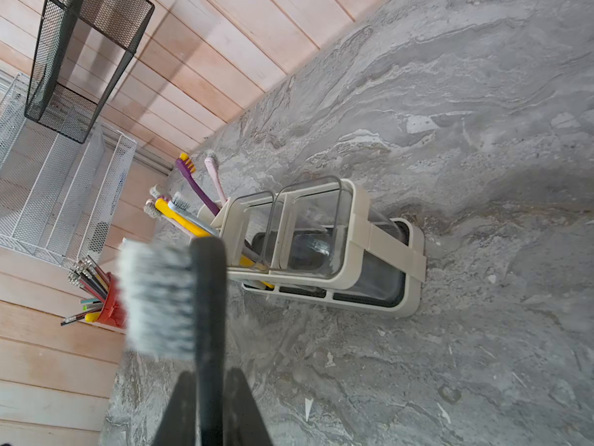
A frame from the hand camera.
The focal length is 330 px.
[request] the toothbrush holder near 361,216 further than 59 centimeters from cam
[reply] no
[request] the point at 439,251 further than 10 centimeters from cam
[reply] yes
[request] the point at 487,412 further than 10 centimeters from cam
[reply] yes
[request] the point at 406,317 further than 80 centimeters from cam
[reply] no
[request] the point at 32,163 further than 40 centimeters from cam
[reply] yes
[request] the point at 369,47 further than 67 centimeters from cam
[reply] no
